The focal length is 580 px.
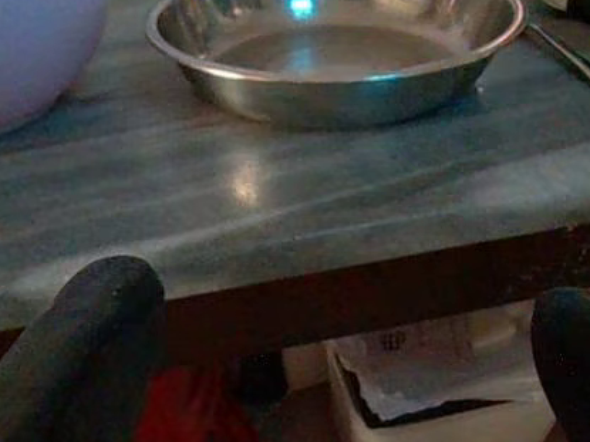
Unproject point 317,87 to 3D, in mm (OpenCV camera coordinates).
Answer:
(8, -47, 211)

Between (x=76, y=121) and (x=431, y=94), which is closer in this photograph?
(x=431, y=94)

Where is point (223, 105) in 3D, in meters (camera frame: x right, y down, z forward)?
(-0.029, -0.047, 0.245)

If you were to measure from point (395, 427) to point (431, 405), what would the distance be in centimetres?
6.0

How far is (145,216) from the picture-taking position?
199mm

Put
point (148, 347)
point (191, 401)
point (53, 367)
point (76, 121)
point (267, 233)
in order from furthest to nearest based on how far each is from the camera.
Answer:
point (191, 401), point (76, 121), point (267, 233), point (148, 347), point (53, 367)

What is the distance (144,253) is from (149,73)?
13.4 cm

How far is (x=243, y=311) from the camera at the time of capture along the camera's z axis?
196 mm

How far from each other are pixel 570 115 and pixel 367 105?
0.288 ft

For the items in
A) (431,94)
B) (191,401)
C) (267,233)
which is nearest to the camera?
(267,233)

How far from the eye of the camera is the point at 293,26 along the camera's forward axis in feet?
0.99

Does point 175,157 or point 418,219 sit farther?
point 175,157

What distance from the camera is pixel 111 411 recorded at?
0.08 m

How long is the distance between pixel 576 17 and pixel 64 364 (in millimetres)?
337

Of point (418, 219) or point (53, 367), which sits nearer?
point (53, 367)

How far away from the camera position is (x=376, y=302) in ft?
0.67

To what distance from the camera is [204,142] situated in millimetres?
235

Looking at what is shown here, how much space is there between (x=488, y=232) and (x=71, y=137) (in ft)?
0.56

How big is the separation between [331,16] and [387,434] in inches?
22.44

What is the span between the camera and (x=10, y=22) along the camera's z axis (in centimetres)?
20.1

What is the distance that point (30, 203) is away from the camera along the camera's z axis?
0.686 ft

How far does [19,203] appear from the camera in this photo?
0.21 meters

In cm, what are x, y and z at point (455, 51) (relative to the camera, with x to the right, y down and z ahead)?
(7.6, -8.0, 27.9)
